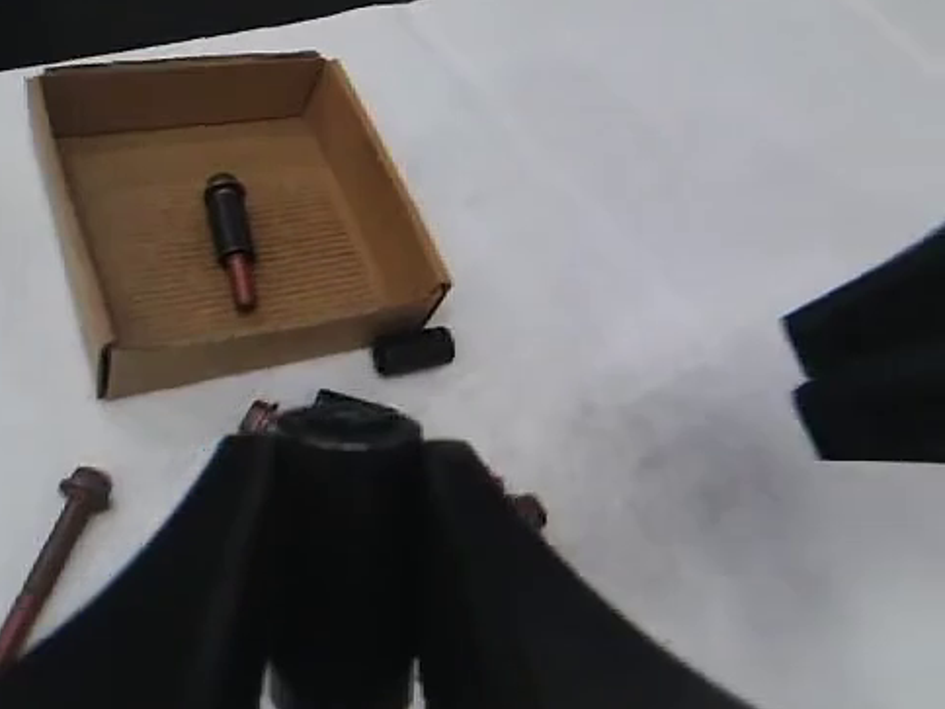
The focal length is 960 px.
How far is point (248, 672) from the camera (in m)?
0.097
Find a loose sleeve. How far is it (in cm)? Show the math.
Pixel: (412, 350)
Edge pixels: (374, 357), (454, 341)
Size in pixels = √((454 − 374)² + (357 − 341)²) = 82 px
Real size ≈ 3.8 cm
Depth = focal length × real size ÷ size in pixels = 960 × 3.8 ÷ 82 = 44.5 cm
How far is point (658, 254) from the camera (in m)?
0.529
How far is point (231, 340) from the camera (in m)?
0.384
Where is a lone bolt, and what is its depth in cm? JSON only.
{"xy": [41, 577], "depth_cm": 33.2}
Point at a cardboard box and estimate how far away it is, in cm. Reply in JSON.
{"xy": [79, 245], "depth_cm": 38.7}
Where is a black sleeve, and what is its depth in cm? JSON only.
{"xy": [334, 610], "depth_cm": 10.3}
